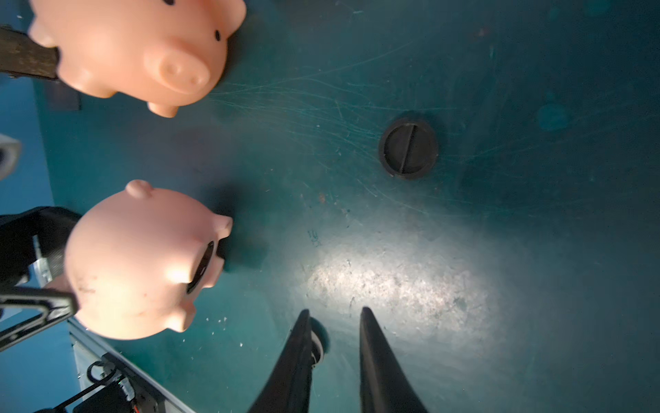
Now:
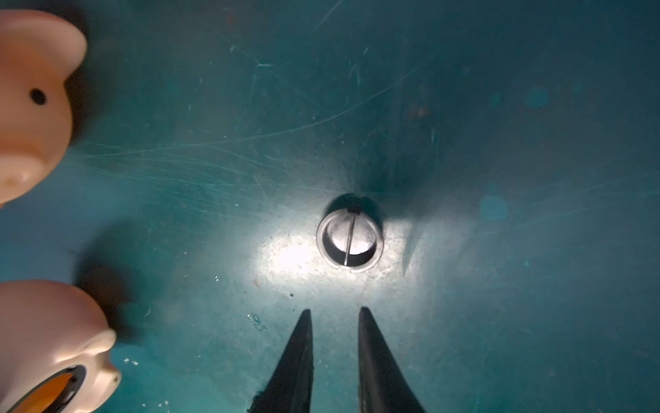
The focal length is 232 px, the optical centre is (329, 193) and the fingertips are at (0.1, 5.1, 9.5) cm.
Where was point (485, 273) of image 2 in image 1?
[543, 189]
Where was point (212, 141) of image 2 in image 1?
[310, 74]
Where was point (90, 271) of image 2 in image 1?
[203, 186]
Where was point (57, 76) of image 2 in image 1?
[226, 32]
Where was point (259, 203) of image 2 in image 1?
[335, 123]
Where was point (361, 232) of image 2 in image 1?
[418, 143]
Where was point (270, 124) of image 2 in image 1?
[354, 56]
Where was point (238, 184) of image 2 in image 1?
[322, 108]
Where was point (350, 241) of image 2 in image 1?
[407, 152]
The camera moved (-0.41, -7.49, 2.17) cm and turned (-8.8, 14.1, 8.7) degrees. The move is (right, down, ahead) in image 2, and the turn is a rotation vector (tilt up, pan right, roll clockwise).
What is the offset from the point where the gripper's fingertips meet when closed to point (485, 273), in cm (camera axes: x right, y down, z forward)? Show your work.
In image 1: (543, 189)
Lens distortion: small
With the camera's turn undone = (543, 189) rotated by (8.8, -14.1, -8.7) degrees = (454, 133)
Disparity in y = 133 − 273 = -140 px
Pixels from centre = 133 − 193 = -60 px
Depth = (focal length × move down − pixels from centre × move ahead) / disparity = (232 × (-7.49) − (-60) × 2.17) / (-140) = (-1737.68 − (-130.2)) / (-140) = -1607.48 / (-140) = 11.5 cm
Right of the camera ≈ 7.7 cm
Down from the camera ≈ 3.7 cm
Offset = (right, down, depth) − fingertips = (7.7, 3.7, 11.5) − (0.1, 5.1, 9.5) = (7.6, -1.4, 2.0) cm
Is that point where the fingertips would close? no
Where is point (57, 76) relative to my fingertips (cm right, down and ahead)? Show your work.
In image 1: (226, 32)
Lens distortion: small, but non-square pixels can throw off triangulation
Depth by eye ≈ 11.9 cm
Right of the camera ≈ -14.1 cm
Down from the camera ≈ -5.5 cm
Offset = (right, down, depth) − fingertips = (-14.1, -5.5, 11.9) − (0.1, 5.1, 9.5) = (-14.2, -10.6, 2.4) cm
Is that point where the fingertips would close? no
